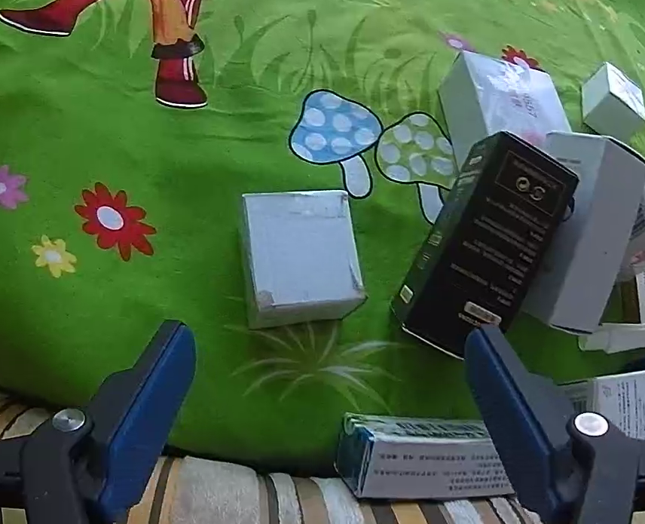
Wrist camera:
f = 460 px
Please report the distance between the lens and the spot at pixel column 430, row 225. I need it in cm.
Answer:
22.0
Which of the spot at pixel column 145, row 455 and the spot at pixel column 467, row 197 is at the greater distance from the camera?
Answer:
spot at pixel column 467, row 197
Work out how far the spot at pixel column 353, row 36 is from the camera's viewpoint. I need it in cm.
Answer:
25.7
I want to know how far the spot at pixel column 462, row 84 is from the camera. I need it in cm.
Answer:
23.1
